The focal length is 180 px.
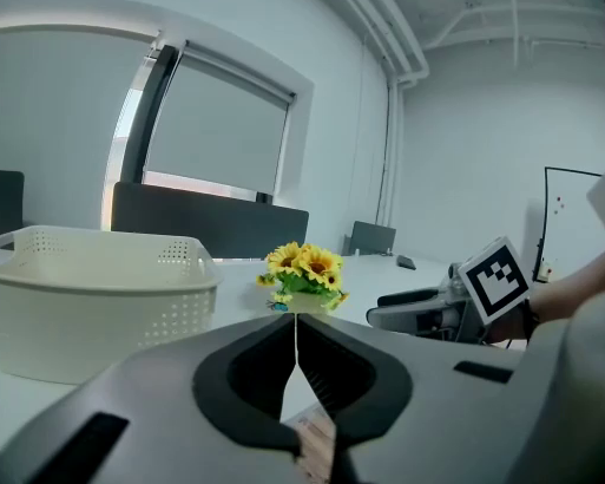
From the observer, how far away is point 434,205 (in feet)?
4.96

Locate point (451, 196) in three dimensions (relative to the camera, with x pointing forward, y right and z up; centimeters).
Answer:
(139.9, 142.2, 40.6)

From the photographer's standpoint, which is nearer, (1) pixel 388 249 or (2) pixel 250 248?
(2) pixel 250 248

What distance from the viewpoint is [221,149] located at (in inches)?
30.02

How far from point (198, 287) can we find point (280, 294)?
0.17m

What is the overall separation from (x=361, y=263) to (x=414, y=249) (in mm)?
989

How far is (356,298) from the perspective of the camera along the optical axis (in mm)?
550

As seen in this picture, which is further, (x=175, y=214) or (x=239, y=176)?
(x=239, y=176)

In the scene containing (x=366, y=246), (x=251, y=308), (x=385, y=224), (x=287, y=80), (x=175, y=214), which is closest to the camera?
(x=251, y=308)

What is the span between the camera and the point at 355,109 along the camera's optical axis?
3.630 feet

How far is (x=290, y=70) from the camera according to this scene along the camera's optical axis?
704 mm

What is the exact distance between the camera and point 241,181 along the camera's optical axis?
0.88m

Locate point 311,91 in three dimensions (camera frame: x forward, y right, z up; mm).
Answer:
(819, 64, 855)

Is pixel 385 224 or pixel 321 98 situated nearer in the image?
pixel 321 98

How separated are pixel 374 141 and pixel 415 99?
99.1 cm

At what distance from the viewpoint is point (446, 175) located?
4.621 ft

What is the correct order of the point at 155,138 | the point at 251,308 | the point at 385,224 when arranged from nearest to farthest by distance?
1. the point at 251,308
2. the point at 155,138
3. the point at 385,224

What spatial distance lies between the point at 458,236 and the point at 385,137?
3.861 feet

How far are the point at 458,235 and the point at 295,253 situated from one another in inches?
69.99

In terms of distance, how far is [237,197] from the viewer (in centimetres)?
96.6

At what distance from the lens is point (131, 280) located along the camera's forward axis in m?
0.28

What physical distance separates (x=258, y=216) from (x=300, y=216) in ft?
0.72

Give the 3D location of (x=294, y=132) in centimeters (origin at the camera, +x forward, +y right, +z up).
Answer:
(92.9, -4.3, 63.6)
